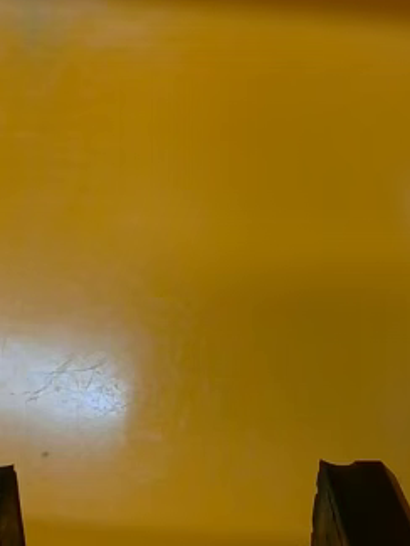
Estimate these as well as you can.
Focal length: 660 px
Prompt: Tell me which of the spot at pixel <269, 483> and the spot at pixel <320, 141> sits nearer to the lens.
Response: The spot at pixel <320, 141>.

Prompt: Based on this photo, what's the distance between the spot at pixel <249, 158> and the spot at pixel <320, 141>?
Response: 0.9 inches.

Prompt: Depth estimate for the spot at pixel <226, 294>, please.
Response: 9.5 inches.

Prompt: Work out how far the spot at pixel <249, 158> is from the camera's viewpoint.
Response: 8.6 inches.

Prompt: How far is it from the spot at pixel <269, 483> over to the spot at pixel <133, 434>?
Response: 2.3 inches.

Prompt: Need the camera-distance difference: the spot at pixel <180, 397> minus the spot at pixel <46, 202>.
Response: 1.5 inches.

